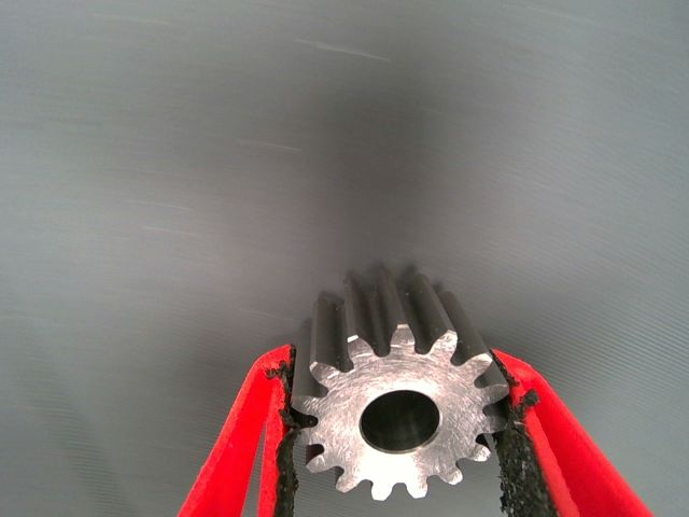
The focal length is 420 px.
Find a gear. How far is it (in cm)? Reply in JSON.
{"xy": [401, 382], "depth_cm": 7.7}
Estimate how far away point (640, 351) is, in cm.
12.0
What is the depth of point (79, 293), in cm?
9.4
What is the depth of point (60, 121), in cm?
8.1
